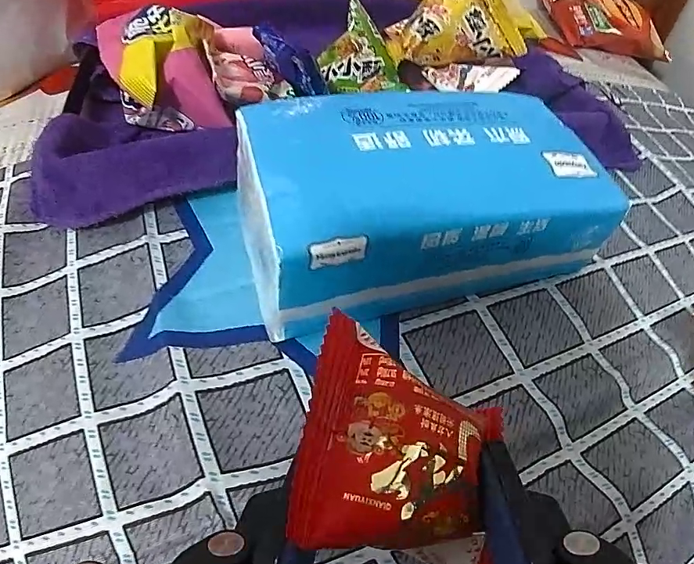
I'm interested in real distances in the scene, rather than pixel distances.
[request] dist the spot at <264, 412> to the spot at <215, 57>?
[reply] 195 mm
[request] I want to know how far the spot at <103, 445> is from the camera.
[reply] 150 mm
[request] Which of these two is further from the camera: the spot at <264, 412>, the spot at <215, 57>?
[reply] the spot at <215, 57>
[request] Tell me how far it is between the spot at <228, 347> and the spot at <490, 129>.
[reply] 139 mm
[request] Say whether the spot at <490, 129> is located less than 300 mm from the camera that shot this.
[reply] yes
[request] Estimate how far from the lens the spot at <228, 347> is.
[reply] 182 mm
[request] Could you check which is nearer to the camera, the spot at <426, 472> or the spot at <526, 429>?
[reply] the spot at <426, 472>
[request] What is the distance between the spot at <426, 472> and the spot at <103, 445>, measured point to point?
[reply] 121 mm
